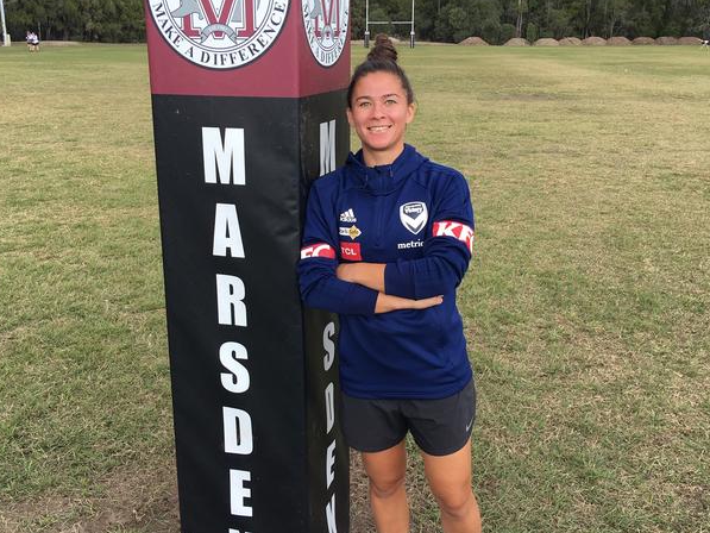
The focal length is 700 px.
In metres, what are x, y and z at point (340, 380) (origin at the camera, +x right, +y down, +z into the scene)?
(-0.04, 0.35, 2.14)

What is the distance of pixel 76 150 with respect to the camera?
9924 mm

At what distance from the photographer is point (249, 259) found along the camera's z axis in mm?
2060

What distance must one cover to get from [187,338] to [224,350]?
0.44ft

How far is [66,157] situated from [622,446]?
837cm

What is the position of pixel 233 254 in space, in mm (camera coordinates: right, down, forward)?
(-357, -37, 2066)

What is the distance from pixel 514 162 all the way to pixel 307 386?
779 cm

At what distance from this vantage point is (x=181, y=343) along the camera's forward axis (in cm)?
223

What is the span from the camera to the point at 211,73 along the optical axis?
1900 mm

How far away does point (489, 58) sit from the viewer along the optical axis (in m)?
35.3

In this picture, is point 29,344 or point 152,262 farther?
point 152,262

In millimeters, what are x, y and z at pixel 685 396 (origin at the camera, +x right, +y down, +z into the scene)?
(1694, 667, 3611)

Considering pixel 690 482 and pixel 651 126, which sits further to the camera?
pixel 651 126

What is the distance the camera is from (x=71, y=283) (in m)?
5.07

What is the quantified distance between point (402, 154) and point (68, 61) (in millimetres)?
31338

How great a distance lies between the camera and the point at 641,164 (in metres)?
9.14

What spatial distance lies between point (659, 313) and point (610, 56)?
3546 centimetres

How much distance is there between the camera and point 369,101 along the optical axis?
6.43ft

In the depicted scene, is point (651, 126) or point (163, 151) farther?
point (651, 126)

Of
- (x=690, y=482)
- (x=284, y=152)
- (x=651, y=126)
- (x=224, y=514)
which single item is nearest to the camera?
(x=284, y=152)

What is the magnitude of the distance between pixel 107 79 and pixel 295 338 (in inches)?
836

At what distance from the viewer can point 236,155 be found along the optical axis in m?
1.97

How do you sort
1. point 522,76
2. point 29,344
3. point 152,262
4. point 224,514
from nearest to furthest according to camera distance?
1. point 224,514
2. point 29,344
3. point 152,262
4. point 522,76
